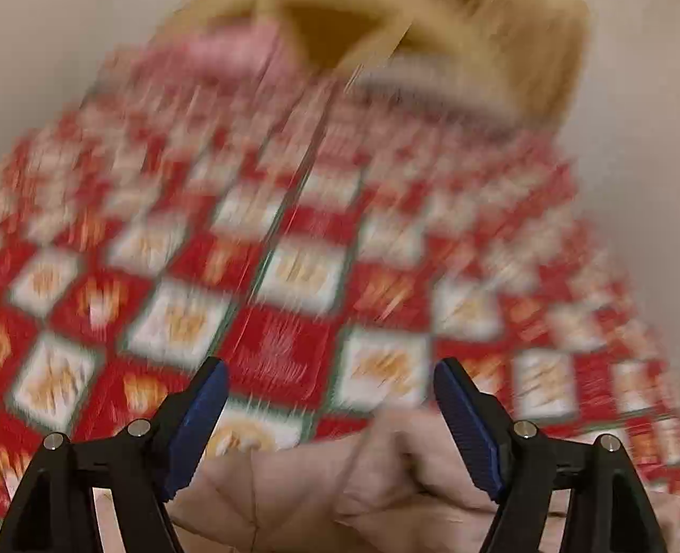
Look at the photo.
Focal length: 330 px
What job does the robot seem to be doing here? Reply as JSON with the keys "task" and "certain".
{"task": "handling fabric on a bed", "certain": false}
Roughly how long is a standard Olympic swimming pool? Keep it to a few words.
50 metres
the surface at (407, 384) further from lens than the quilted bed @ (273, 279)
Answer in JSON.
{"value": false}
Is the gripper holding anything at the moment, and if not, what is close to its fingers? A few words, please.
Nothing clearly gripped; crumpled beige-pink fabric is nearby
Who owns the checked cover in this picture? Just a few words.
Can't tell from the photo
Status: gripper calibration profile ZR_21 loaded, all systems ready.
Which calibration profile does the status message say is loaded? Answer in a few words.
ZR_21
